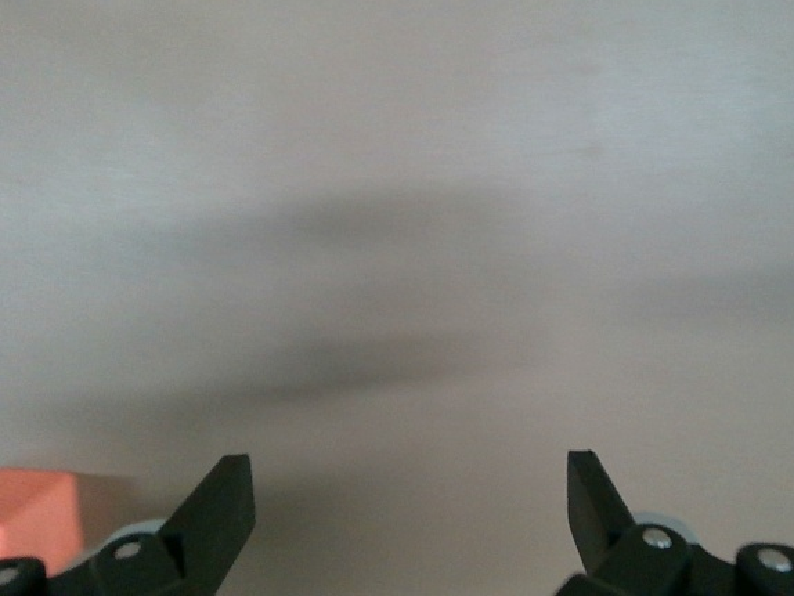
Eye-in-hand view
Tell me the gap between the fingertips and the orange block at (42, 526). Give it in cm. approx. 36 centimetres
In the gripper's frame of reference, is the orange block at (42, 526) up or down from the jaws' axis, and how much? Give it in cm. 15 centimetres down
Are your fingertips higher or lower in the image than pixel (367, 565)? higher
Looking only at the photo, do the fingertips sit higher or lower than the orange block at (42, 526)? higher
